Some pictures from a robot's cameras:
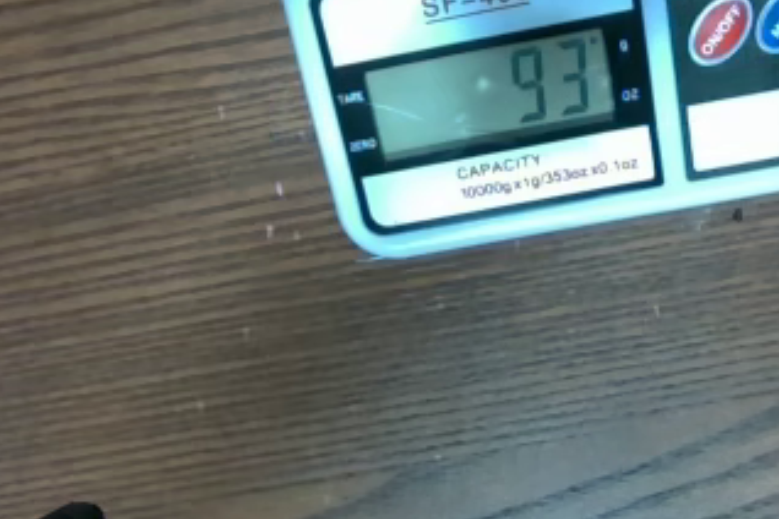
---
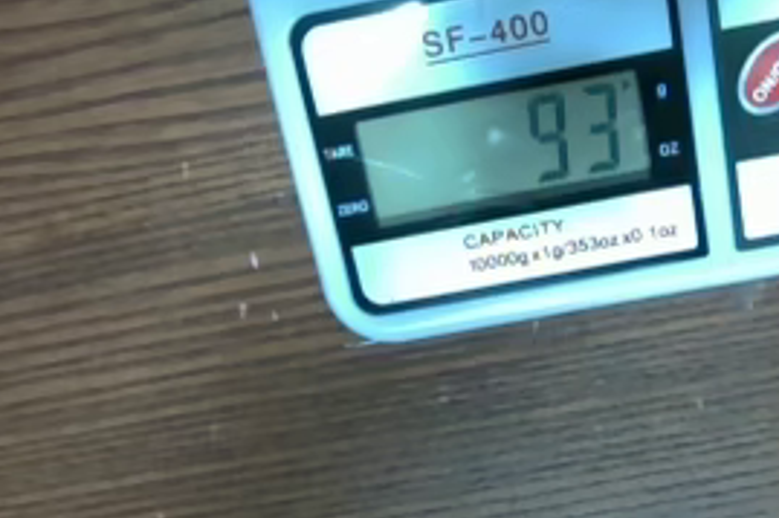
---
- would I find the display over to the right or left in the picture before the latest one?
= right
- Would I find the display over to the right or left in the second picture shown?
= right
